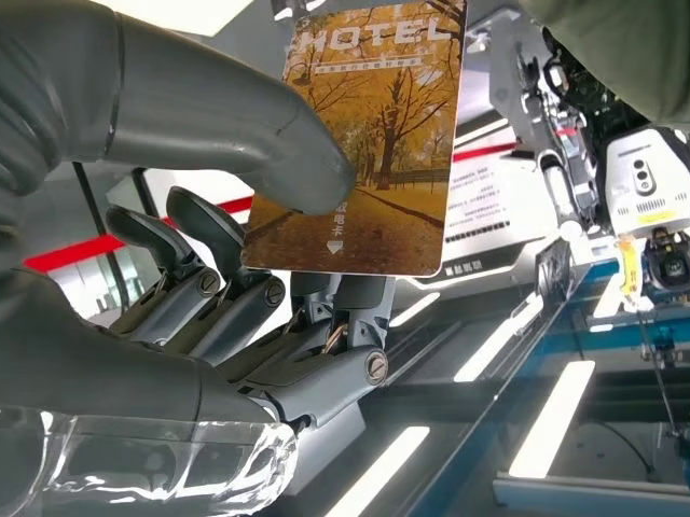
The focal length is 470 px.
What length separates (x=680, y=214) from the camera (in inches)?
63.55

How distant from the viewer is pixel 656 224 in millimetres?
1660

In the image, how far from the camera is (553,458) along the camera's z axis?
257.3cm

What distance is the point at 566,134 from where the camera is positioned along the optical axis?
1.821 metres

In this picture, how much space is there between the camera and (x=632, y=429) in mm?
2994

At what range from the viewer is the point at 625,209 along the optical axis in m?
1.687

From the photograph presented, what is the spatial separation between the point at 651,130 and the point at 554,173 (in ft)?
1.187

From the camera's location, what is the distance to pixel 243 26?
136.7 centimetres

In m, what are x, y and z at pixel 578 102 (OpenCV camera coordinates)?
(0.877, -0.585, 1.741)

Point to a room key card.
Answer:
(364,141)

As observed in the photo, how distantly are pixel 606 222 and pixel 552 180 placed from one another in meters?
0.263

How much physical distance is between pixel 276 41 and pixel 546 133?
1126 millimetres

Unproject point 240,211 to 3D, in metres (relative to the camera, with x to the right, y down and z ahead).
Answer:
(-0.328, -0.148, 1.472)

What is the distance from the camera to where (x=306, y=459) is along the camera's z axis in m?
3.484
